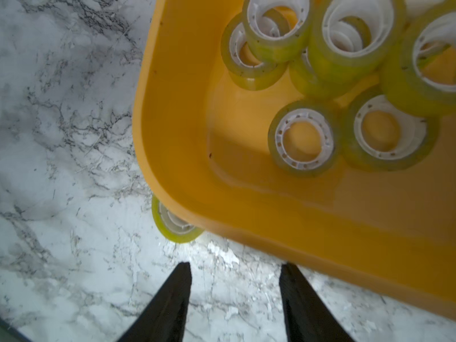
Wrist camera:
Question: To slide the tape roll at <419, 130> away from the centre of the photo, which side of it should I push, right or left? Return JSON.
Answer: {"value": "left"}

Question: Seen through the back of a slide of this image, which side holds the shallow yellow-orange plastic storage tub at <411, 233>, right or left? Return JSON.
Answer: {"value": "left"}

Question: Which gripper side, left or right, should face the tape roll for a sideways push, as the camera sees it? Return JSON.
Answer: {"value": "right"}

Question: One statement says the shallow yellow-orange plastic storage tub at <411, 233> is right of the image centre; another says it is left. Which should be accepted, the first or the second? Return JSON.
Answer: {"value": "the first"}

